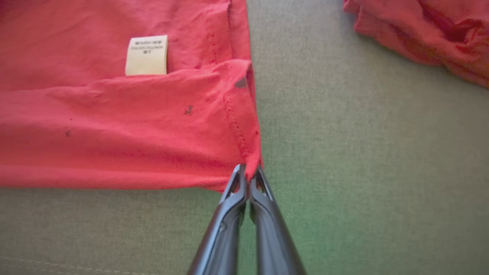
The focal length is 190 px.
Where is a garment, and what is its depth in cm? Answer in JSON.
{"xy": [123, 119], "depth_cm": 14.3}
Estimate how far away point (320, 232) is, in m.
0.130
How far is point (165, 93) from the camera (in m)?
0.146
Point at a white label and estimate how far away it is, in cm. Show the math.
Pixel: (146, 50)
Opposite edges: (126, 56), (166, 54)
Size in pixels = √((166 - 126)² + (56 - 54)²) = 40 px
True size ≈ 3.6 cm
Depth = focal length × true size / size in pixels = 190 × 3.6 / 40 = 17.1 cm
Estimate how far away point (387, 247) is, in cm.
12.9
